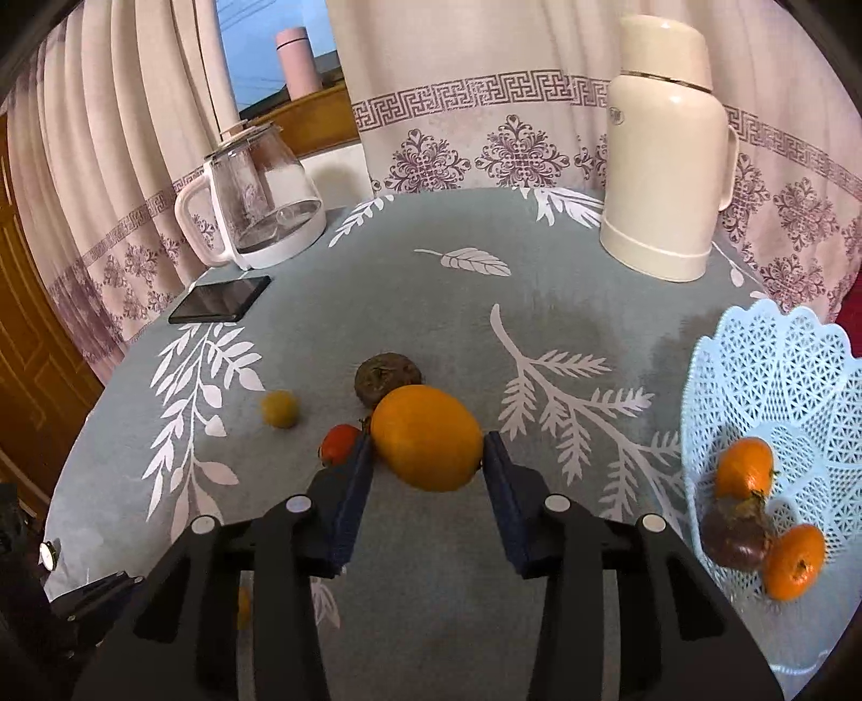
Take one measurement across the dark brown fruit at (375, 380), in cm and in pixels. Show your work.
Real size ≈ 4.0 cm
Edge pixels: (355, 391), (412, 362)
Size in the image = √((412 − 355)² + (391 − 362)²) = 64 px
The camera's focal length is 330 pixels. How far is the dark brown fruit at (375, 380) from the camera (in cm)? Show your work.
Depth = focal length × real size / size in the image = 330 × 4.0 / 64 = 20.6 cm
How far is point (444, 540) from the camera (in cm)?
14.2
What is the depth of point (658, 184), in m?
0.20
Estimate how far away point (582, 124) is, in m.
0.36
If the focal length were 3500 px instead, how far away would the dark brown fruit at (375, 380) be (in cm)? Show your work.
Depth = focal length × real size / size in the image = 3500 × 4.0 / 64 = 218.8 cm
